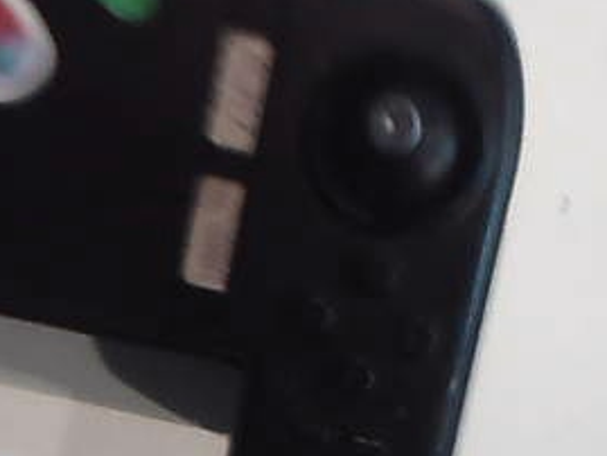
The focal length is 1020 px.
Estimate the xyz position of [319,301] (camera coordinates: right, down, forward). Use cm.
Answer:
(0.2, 1.2, 16.3)

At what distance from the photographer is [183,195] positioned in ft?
0.58

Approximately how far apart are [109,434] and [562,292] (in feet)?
0.33

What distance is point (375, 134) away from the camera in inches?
6.27

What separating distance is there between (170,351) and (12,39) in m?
0.06

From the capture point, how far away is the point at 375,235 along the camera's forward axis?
16.1cm

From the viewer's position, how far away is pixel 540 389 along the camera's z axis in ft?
0.68

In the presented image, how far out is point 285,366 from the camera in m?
0.16

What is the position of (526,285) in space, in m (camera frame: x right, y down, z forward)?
(0.045, 0.012, 0.206)

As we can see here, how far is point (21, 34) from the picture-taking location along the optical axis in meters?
0.18

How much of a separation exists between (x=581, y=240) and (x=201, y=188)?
7.8cm

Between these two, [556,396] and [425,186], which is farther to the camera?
[556,396]

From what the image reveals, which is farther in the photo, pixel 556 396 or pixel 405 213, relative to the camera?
pixel 556 396

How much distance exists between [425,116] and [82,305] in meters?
0.07

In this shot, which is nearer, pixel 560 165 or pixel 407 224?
pixel 407 224

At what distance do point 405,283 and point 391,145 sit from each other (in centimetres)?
2.1

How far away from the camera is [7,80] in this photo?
18.1cm

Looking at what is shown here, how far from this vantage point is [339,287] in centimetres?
16.2

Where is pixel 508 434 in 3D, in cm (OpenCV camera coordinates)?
(4.3, 4.3, 21.0)

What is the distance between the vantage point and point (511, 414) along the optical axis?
209 millimetres

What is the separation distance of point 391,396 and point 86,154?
0.07 meters
